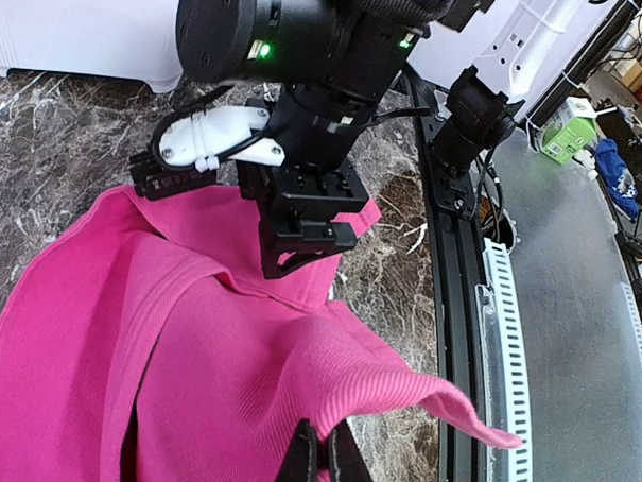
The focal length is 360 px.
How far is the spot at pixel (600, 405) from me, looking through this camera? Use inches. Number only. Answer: 14.1
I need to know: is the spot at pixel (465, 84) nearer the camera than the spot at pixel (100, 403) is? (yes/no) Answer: No.
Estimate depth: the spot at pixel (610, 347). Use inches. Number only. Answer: 16.6
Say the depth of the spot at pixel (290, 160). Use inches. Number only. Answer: 8.6
